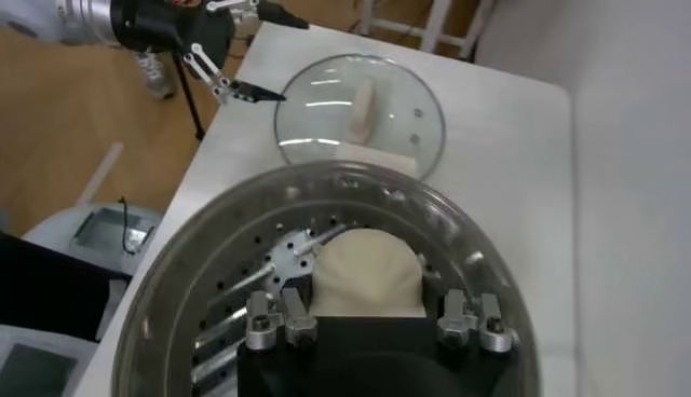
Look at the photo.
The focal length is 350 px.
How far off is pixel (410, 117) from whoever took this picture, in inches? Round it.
23
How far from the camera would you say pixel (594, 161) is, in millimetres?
544
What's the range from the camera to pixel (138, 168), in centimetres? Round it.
137
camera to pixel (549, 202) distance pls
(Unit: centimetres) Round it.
56
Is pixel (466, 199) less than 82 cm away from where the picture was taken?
Yes.
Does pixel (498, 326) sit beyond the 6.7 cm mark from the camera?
Yes.
